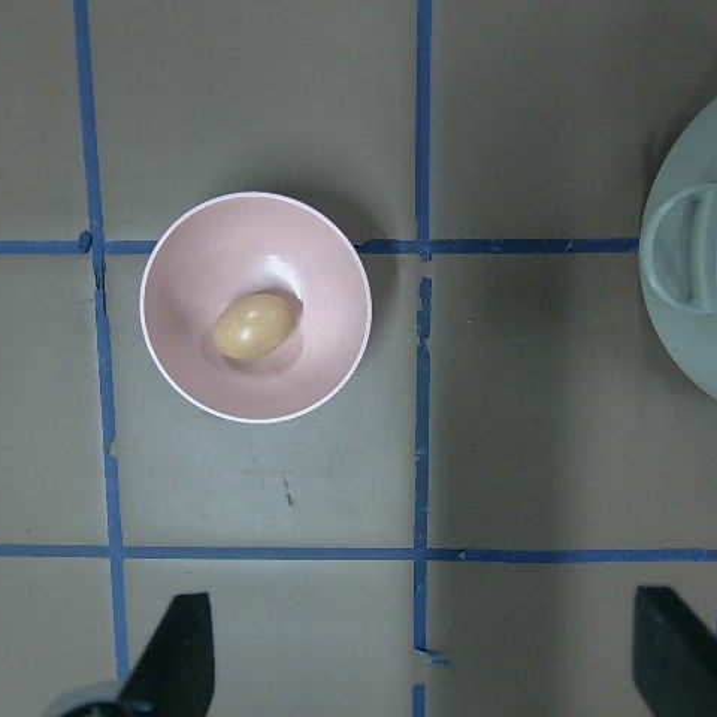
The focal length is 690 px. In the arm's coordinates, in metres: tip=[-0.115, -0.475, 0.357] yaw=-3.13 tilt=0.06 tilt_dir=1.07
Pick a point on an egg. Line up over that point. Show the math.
Egg: pixel (254, 324)
Spot straight below the gripper: (394, 363)
Error right in the picture ≈ -0.096 m
Error up in the picture ≈ 0.033 m
Picture right, in the arm's axes = (cos(yaw), sin(yaw)) = (cos(-3.13), sin(-3.13)) = (-1.000, -0.012)
Picture up, in the arm's axes = (-sin(yaw), cos(yaw)) = (0.012, -1.000)
Move = error right × picture right + error up × picture up = -0.096 × (-1.000, -0.012) + 0.033 × (0.012, -1.000) = (0.096, -0.032) m
Goal = tip + move = (-0.115, -0.475) + (0.096, -0.032) = (-0.019, -0.507) m
Distance to move = √(0.096² + (-0.032)²) = 0.101 m
Lined up before moving (within 0.02 m)? 0.101 ≥ 0.02, so no
